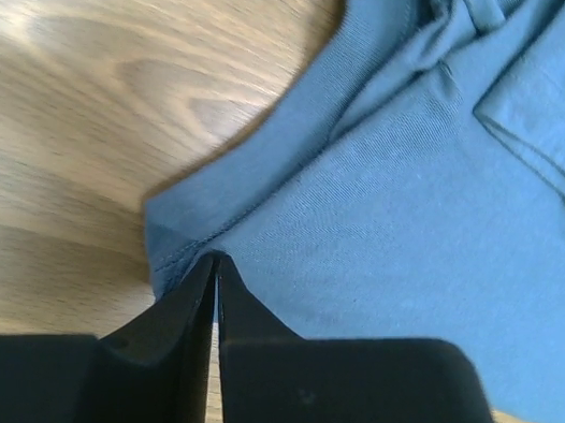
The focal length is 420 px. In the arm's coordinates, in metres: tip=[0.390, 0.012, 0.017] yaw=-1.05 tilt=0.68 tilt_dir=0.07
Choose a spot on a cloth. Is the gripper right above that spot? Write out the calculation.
Cloth: pixel (396, 204)
Going straight down, the gripper lands at: (210, 252)
Gap right in the image ≈ 0.077 m
Gap up in the image ≈ 0.012 m
Image right, in the arm's axes = (cos(yaw), sin(yaw)) = (cos(-1.05), sin(-1.05)) = (0.498, -0.867)
Image up, in the arm's axes = (-sin(yaw), cos(yaw)) = (0.867, 0.498)
Move = gap right * image right + gap up * image up = 0.077 * (0.498, -0.867) + 0.012 * (0.867, 0.498) = (0.049, -0.061) m
Goal = tip + move = (0.390, 0.012) + (0.049, -0.061) = (0.439, -0.049) m
Length of the move = sqrt(0.049^2 + (-0.061)^2) = 0.078 m
Lined up (within 0.02 m)? 0.078 >= 0.02, so no
